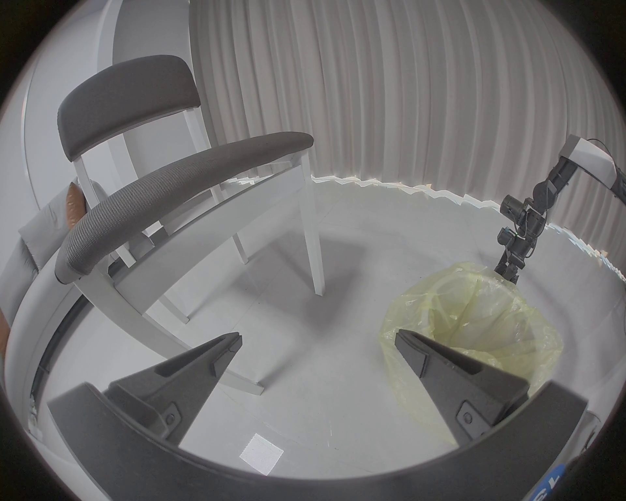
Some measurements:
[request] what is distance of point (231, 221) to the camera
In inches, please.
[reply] 7.5 in
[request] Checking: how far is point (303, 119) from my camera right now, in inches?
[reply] 47.5 in
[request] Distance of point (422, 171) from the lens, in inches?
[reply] 41.7 in
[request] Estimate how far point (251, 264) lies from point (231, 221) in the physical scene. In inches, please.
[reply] 21.2 in
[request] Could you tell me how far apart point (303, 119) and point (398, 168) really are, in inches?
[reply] 34.7 in
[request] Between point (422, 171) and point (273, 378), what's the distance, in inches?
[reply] 57.7 in
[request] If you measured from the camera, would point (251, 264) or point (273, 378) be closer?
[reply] point (273, 378)
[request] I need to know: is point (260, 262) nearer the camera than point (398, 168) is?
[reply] yes
